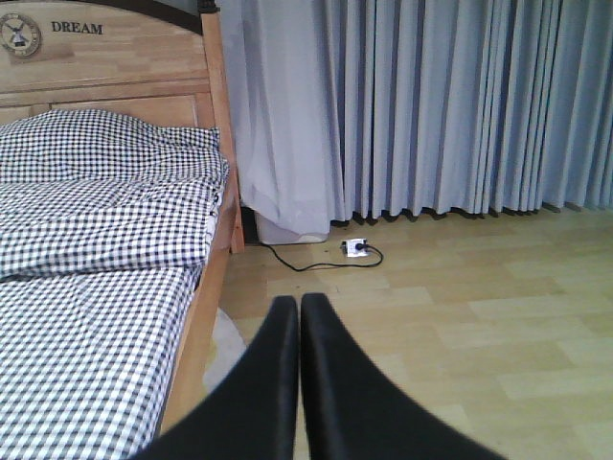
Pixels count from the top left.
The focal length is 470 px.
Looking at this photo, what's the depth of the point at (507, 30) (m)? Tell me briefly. The range from the camera to the point at (507, 30) is 2.06 meters.
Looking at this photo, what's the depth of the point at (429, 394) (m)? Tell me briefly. The range from the camera to the point at (429, 394) is 1.32 meters.
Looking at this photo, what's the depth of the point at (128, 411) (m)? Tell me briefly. The range from the camera to the point at (128, 411) is 0.71 meters.
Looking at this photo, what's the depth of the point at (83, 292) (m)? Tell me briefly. The range from the camera to the point at (83, 292) is 1.00 meters.
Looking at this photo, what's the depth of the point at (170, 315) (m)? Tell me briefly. The range from the camera to the point at (170, 315) is 0.94 meters.
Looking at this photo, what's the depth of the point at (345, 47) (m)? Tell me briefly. The range from the camera to the point at (345, 47) is 2.03 meters.
